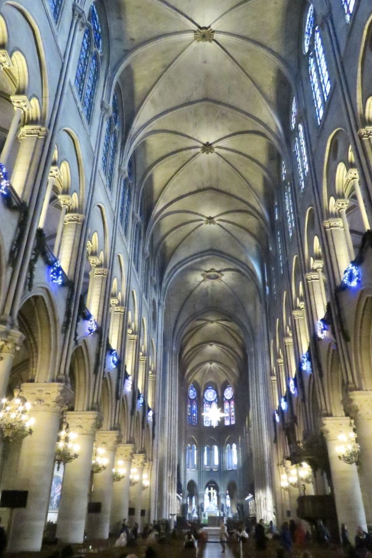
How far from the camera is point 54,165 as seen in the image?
14132 mm

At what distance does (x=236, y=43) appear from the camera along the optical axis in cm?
2127

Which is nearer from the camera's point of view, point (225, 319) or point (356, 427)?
point (356, 427)

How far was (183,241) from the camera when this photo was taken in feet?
117

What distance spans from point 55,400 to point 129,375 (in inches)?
423

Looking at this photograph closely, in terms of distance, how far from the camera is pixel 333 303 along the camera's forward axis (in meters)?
14.4

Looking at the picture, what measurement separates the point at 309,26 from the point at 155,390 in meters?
23.9

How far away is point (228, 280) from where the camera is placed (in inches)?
1634

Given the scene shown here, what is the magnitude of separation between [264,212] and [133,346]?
11.9 meters

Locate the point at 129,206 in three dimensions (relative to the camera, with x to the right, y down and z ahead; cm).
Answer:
(-308, -399, 2536)

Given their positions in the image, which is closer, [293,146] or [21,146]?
[21,146]

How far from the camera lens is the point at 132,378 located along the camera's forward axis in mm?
24122

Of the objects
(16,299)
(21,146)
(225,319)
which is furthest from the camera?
(225,319)

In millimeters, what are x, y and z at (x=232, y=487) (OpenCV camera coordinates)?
(5960, 26619, 59353)

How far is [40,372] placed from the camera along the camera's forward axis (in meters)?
13.3

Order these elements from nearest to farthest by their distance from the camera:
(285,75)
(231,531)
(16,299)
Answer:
(16,299), (285,75), (231,531)

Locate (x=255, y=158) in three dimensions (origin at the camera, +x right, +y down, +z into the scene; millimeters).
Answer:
(4103, -7114, 27335)

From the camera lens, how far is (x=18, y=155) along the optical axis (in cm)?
1200

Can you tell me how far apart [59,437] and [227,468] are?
4944 centimetres

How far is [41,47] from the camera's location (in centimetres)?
1253

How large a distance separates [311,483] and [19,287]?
1787 cm

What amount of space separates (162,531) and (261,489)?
1278cm

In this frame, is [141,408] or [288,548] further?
[141,408]
